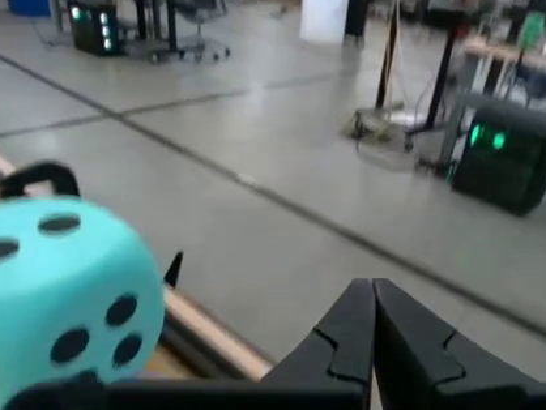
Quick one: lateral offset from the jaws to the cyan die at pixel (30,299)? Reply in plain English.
Compared with the fingertips, the cyan die at pixel (30,299) sits off to the side by 125 millimeters to the left.
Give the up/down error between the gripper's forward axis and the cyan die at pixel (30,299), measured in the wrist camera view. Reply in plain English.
In the gripper frame, the cyan die at pixel (30,299)'s up/down displacement from the approach line is 28 millimeters down.
